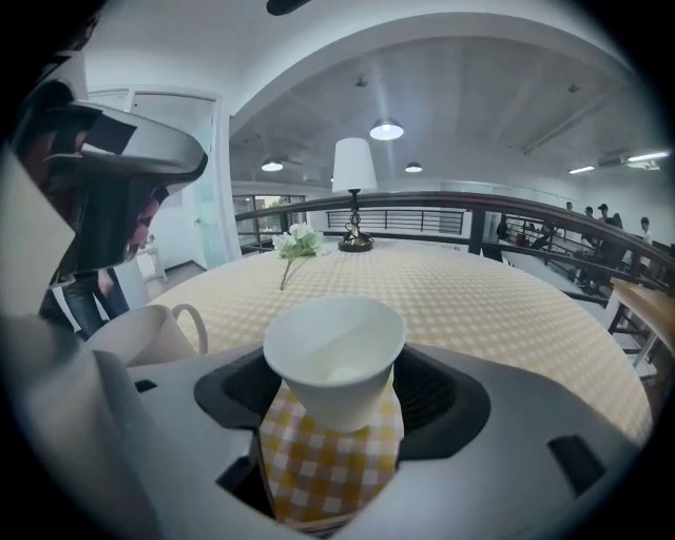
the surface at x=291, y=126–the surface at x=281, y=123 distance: 0.26 m
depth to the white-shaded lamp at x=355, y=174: 0.46 m
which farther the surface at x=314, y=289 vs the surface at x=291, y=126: the surface at x=291, y=126
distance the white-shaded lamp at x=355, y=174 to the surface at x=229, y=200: 1.50 m
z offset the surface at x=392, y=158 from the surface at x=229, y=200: 2.70 m
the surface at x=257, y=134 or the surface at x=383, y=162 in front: the surface at x=257, y=134
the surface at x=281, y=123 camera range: 2.90 m
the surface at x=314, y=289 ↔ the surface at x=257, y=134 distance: 4.81 m
